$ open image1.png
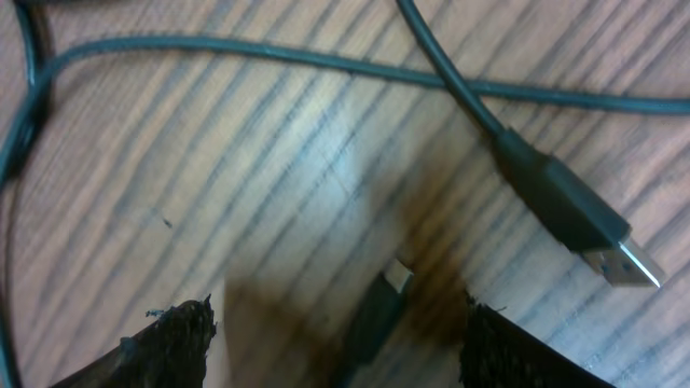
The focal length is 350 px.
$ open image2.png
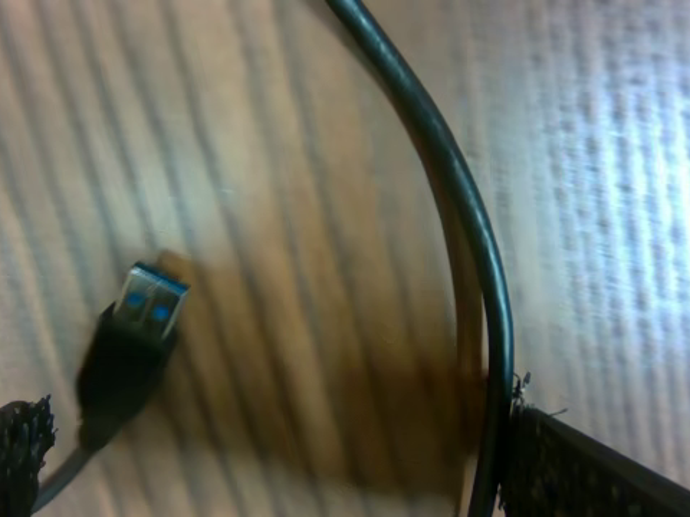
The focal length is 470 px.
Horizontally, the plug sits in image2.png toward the left.
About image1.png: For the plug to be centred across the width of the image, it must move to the left.
